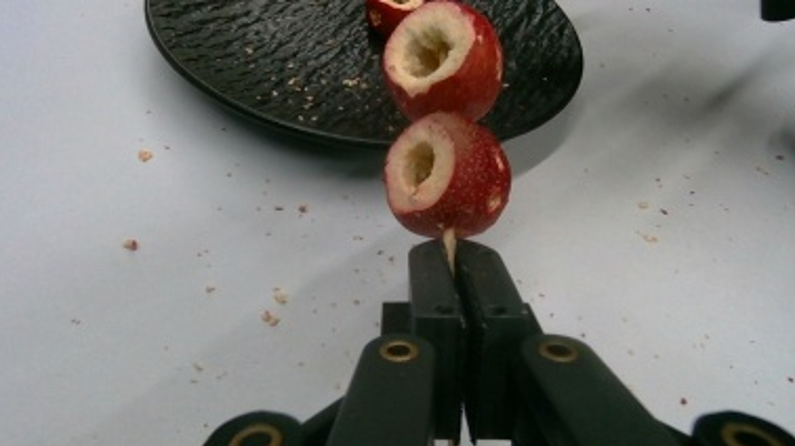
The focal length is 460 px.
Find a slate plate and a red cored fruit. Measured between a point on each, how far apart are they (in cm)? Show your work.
Slate plate: at (278, 57), depth ≈ 20.3 cm
Red cored fruit: at (446, 173), depth ≈ 8.7 cm
Difference across the image ≈ 9.6 cm
Depth difference = 20.3 − 8.7 = 11.6 cm
Total distance = √(difference across the image² + depth difference²) = √(9.6² + 11.6²) = 15.1 cm
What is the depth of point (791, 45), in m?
0.322
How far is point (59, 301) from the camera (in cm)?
13.6
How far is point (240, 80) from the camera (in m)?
0.180
